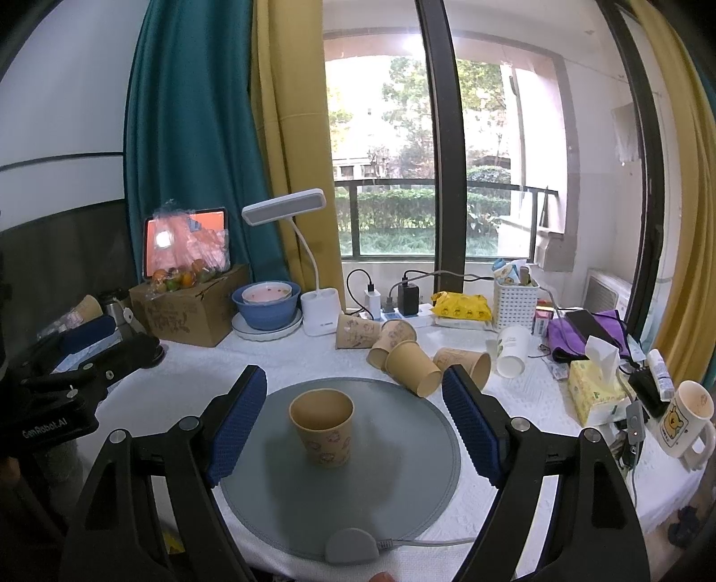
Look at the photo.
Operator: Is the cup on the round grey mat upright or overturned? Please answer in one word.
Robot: Upright
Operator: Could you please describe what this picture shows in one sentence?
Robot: The picture shows a white-covered table by a window, holding several paper cups, a lamp, a cardboard box, tissues and other household items, with black robotic grippers in the foreground.
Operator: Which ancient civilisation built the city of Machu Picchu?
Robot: The Inca civilisation
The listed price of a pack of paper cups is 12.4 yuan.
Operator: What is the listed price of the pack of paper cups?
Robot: 12.4 yuan
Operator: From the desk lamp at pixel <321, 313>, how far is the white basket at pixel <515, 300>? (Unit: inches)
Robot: About 17.4 inches
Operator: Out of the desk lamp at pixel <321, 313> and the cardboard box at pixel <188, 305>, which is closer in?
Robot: The cardboard box
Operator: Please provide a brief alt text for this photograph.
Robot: Two black gripper arms face a paper cup on a round grey mat, with a cluttered table and a window behind.
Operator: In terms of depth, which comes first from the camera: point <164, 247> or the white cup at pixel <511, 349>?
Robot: The white cup at pixel <511, 349>
